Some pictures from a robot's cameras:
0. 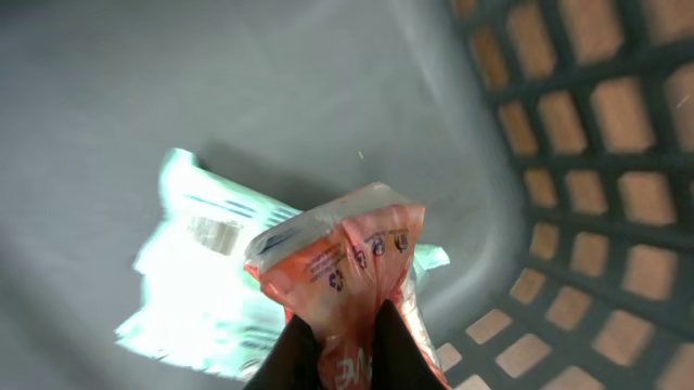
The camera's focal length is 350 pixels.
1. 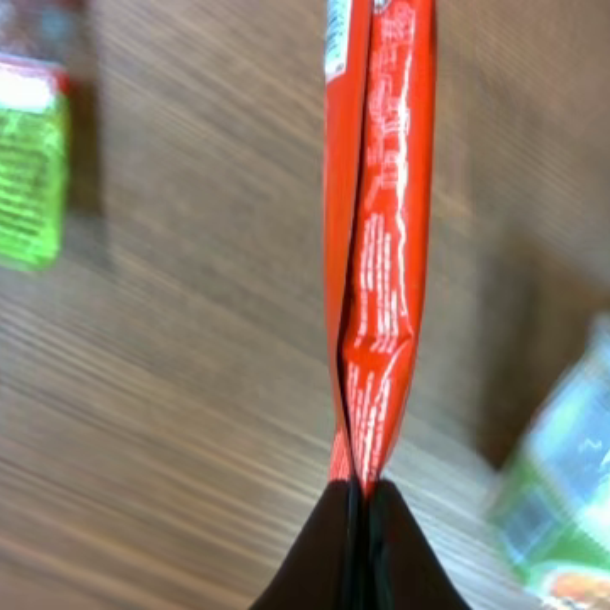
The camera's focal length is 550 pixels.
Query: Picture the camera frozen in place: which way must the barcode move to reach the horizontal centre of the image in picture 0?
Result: Right.
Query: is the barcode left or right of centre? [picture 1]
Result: Right.
